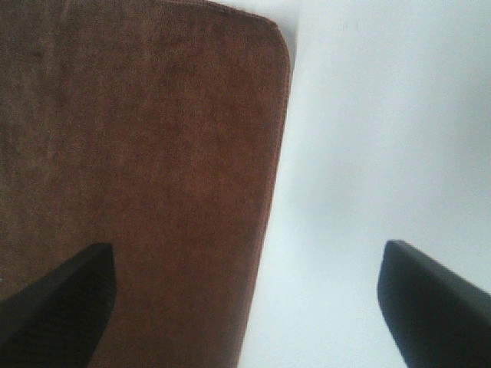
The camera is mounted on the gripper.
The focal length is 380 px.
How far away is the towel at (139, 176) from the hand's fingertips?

169 mm

